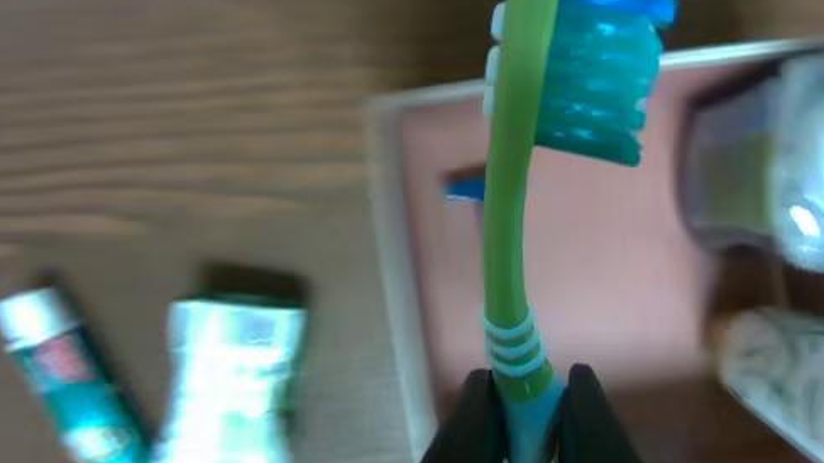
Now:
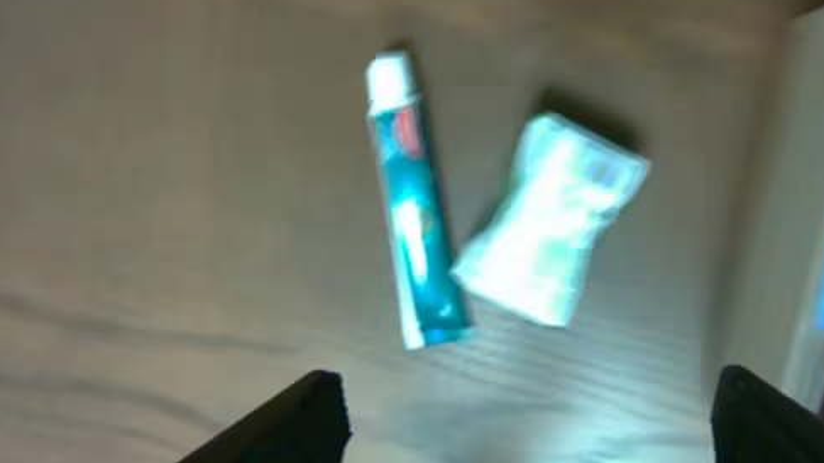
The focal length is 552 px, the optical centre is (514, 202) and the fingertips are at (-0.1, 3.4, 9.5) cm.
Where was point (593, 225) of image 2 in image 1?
[267, 385]
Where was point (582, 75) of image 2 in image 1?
[232, 245]
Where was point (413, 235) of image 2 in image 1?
[101, 455]
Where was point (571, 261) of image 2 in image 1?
[259, 426]
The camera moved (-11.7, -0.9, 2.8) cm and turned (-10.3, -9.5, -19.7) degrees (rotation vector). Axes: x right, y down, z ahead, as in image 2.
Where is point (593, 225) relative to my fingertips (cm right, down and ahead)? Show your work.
Match in image 1: (267, 385)
Lens distortion: small
Corrected for the turn = (267, 385) rotated by (10.3, 9.5, 19.7) degrees = (348, 204)
Disparity in x = 348 − 593 = -245 px
Pixels from centre = 348 − 514 = -166 px
Depth = (focal length × move right − pixels from centre × move ahead) ÷ disparity = (552 × (-11.7) − (-166) × 2.8) ÷ (-245) = (-6458.4 − (-464.8)) ÷ (-245) = -5993.6 ÷ (-245) = 24.5 cm
Right of the camera = (x − centre x) × depth ÷ focal length = (593 − 514) × 24.5 ÷ 552 = 3.5 cm
Down from the camera = (y − centre y) × depth ÷ focal length = (225 − 202) × 24.5 ÷ 552 = 1.0 cm
Offset = (right, down, depth) − fingertips = (3.5, 1.0, 24.5) − (-0.1, 3.4, 9.5) = (3.6, -2.4, 15.0) cm
Between the fingers? no
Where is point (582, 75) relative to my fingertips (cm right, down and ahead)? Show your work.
Match in image 1: (232, 245)
Lens distortion: small
Corrected for the turn = (232, 245) rotated by (10.3, 9.5, 19.7) degrees = (353, 70)
Disparity in x = 353 − 582 = -229 px
Pixels from centre = 353 − 514 = -161 px
Depth = (focal length × move right − pixels from centre × move ahead) ÷ disparity = (552 × (-11.7) − (-161) × 2.8) ÷ (-229) = (-6458.4 − (-450.8)) ÷ (-229) = -6007.6 ÷ (-229) = 26.2 cm
Right of the camera = (x − centre x) × depth ÷ focal length = (582 − 514) × 26.2 ÷ 552 = 3.2 cm
Down from the camera = (y − centre y) × depth ÷ focal length = (75 − 202) × 26.2 ÷ 552 = -6.0 cm
Offset = (right, down, depth) − fingertips = (3.2, -6.0, 26.2) − (-0.1, 3.4, 9.5) = (3.3, -9.4, 16.7) cm
Between the fingers? no
